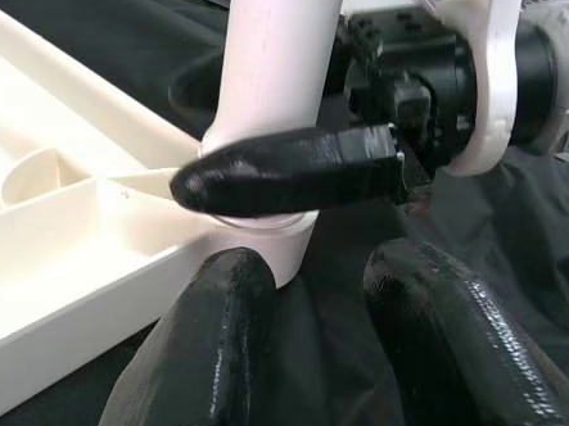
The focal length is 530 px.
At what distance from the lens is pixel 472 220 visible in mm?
320

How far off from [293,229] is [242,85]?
0.060 metres

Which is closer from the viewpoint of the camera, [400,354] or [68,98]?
[400,354]

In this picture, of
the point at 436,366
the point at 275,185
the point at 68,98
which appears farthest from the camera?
the point at 68,98

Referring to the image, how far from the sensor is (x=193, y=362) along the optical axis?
0.062 meters

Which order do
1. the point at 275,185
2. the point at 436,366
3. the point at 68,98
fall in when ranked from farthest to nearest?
the point at 68,98 > the point at 275,185 > the point at 436,366

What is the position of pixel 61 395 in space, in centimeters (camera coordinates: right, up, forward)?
(-7.1, -5.8, 16.2)

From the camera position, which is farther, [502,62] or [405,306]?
[502,62]

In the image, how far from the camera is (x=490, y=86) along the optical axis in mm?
161

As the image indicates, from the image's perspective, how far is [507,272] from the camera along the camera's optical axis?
0.293 meters

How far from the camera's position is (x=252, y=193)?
5.79 inches

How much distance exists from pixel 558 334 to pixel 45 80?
0.303 meters

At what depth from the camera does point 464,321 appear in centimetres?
6.7

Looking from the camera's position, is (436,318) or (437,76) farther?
(437,76)

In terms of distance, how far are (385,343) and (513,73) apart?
11.0cm

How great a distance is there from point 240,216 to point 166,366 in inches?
3.53

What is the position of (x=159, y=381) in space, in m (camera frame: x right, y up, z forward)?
(-0.015, -0.020, 0.060)

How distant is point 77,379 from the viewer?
16.7 cm

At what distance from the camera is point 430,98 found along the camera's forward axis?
0.169 meters

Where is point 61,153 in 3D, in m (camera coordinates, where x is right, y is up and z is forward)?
(-0.092, 0.025, 0.213)

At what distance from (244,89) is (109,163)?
0.370 feet

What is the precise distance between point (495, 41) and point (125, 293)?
13.8 centimetres

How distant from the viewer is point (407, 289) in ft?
0.264
